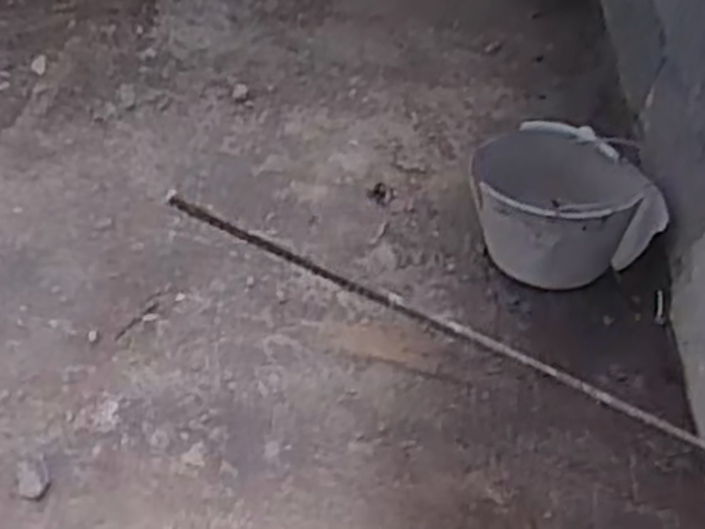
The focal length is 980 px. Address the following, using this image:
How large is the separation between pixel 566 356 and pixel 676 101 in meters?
0.43

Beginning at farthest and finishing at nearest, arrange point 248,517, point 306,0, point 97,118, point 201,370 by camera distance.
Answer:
point 306,0 > point 97,118 > point 201,370 > point 248,517

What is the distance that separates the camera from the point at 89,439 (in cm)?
146.8

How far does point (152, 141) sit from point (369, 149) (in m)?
0.40

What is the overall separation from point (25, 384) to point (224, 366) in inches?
12.31

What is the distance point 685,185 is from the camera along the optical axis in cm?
147.8

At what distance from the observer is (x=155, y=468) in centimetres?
145.2

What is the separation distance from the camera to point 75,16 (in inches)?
80.56

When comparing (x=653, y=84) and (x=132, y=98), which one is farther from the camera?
(x=132, y=98)

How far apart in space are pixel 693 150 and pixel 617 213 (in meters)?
0.14

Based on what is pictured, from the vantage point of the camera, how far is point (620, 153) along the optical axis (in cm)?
158.4

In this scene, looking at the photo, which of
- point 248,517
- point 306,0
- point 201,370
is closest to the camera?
point 248,517

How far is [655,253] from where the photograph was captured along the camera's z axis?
1559 millimetres

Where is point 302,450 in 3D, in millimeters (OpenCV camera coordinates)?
(-76, 279, 1465)

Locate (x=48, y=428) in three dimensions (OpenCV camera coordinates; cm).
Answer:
(-46.4, 25.1, 147.1)

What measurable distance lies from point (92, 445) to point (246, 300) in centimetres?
34.7

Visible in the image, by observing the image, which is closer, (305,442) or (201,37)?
(305,442)

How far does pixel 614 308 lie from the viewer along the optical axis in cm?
161.2

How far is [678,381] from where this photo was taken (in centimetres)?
156.2

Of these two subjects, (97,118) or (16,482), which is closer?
(16,482)

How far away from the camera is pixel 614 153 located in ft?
5.18

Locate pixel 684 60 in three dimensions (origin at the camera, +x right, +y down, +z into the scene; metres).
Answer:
(0.506, -0.312, 1.518)

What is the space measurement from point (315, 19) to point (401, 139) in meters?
0.39
